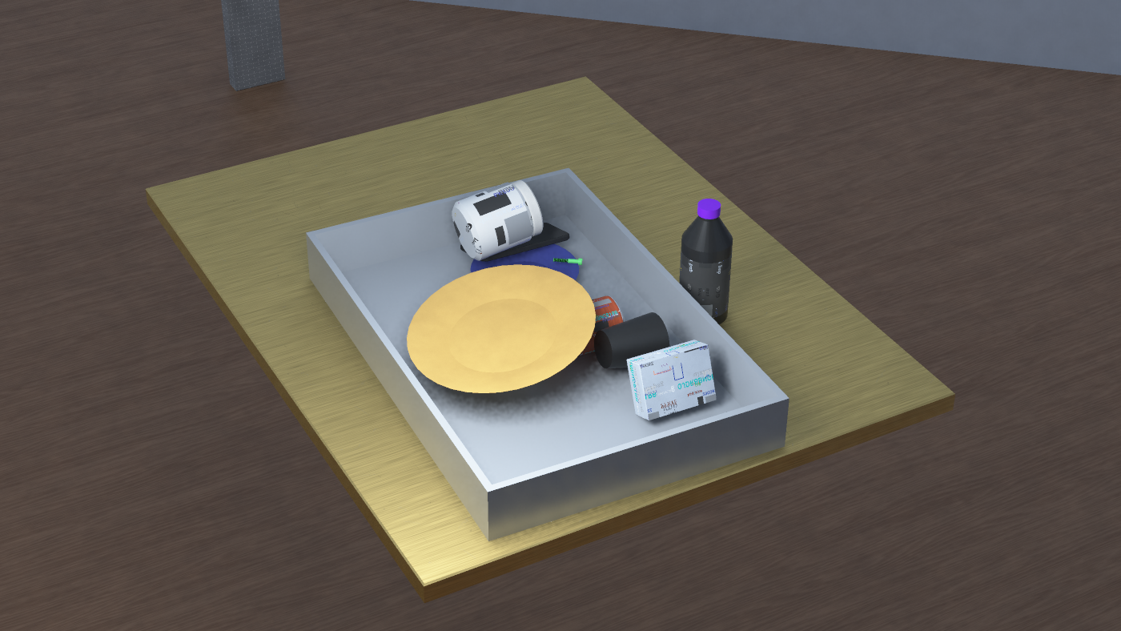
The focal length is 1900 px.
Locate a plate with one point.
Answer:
(501, 328)

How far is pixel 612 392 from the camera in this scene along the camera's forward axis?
242.6cm

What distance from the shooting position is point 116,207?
4.350 m

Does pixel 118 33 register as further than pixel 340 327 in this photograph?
Yes

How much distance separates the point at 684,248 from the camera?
8.204ft

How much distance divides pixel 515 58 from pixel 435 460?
277.8 cm

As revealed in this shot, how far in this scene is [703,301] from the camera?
99.41 inches

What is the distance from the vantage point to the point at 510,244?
257.6cm

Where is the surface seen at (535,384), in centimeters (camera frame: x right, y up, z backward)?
(-3.2, -8.9, -243.9)

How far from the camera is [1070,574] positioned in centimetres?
337.7

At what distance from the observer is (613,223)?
8.602ft

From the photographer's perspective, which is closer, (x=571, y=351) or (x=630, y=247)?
(x=571, y=351)

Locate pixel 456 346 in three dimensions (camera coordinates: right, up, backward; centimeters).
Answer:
(-13.2, -3.9, -241.9)

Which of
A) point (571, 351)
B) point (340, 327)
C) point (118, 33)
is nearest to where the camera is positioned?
point (571, 351)

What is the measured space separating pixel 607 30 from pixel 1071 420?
188.3 cm

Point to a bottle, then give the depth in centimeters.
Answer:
[707, 260], 248.7 centimeters

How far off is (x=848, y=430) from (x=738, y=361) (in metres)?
0.161

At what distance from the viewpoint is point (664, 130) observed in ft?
15.286

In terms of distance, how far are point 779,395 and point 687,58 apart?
277.1 centimetres
